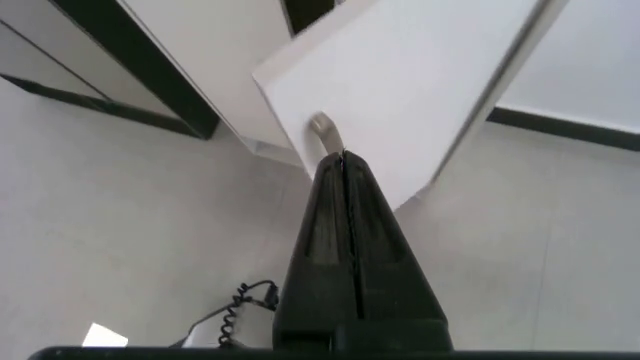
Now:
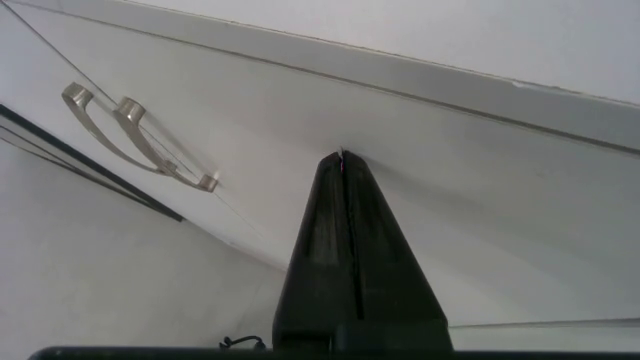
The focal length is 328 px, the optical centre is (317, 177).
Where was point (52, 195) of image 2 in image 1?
[79, 132]
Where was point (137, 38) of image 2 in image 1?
out of view
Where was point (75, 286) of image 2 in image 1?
[120, 205]
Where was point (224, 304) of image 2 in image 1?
[257, 202]
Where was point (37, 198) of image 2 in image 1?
[65, 137]
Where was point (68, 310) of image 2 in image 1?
[118, 225]
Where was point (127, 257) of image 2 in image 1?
[162, 176]
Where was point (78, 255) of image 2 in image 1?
[116, 180]
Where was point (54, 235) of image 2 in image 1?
[90, 166]
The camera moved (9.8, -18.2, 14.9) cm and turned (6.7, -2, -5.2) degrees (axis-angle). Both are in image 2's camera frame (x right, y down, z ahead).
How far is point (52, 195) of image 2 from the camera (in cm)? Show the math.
Same point in image 1: (79, 132)
Lens distortion: small
Corrected for the turn = (79, 132) rotated by (-6.7, 2, 5.2) degrees = (102, 151)
Disparity in x = 102 - 52 = 50 px
Pixels from centre = 102 - 317 = -215 px
Depth = (focal length × move right - pixels from centre × move ahead) / disparity = (328 × 9.8 - (-215) × 14.9) / 50 = (3214.4 - (-3203.5)) / 50 = 6417.9 / 50 = 128.4 cm
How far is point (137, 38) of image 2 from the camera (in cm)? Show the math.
Same point in image 1: out of view, so can't triangulate
Depth ≈ 15.4 cm
